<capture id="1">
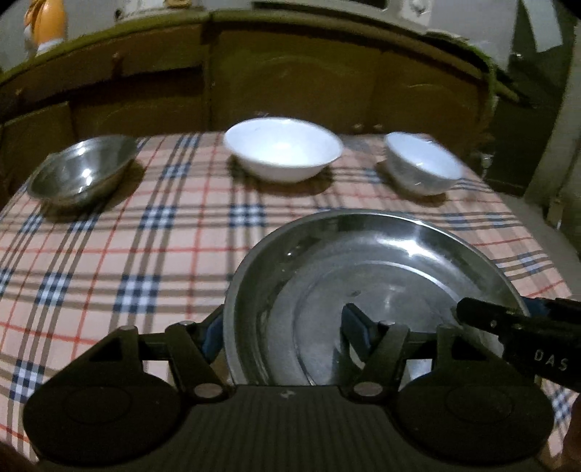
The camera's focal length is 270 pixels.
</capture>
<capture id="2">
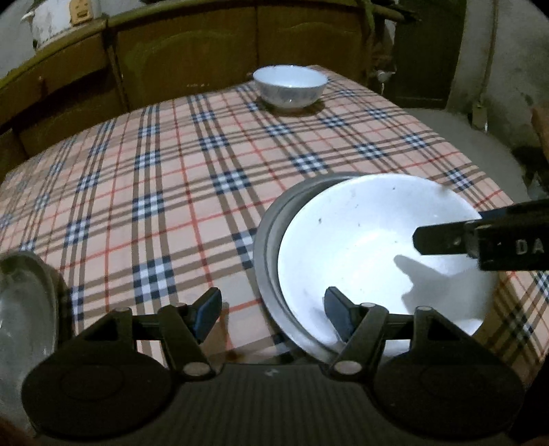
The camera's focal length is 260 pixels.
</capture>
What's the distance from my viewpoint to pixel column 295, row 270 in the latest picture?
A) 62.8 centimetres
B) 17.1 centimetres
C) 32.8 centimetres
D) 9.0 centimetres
B
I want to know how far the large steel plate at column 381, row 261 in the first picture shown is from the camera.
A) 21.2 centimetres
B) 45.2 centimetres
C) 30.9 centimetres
A
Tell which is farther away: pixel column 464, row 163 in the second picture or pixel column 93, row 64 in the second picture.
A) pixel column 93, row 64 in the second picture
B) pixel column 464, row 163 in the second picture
A
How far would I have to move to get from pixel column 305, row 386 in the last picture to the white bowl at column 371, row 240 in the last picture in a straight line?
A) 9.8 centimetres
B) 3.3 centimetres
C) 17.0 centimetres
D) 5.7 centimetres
C
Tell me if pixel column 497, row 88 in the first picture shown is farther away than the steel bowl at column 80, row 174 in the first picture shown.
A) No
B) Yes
B
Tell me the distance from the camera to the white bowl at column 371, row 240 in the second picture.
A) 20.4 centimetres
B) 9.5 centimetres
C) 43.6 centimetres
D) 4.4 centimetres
A
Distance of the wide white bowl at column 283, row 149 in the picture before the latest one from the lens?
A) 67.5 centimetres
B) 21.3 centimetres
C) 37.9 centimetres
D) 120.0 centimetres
C
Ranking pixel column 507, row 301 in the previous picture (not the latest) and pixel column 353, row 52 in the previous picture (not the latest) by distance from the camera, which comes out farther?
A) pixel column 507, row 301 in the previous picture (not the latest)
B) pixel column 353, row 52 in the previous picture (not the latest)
B
